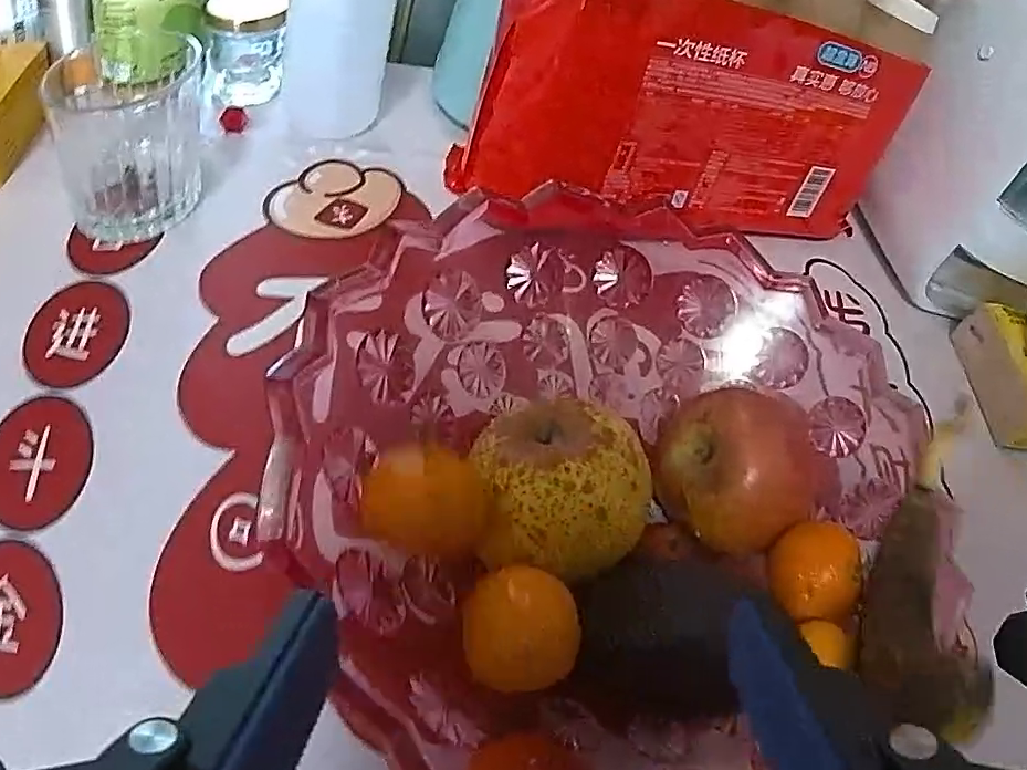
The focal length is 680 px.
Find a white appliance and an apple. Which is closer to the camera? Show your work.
White appliance: at (993, 190), depth ≈ 33.8 cm
Apple: at (735, 460), depth ≈ 24.9 cm
Compare the depths: 24.9 < 33.8
Closer: apple
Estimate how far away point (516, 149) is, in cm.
32.6
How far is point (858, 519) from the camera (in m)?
0.27
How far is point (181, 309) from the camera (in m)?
0.28
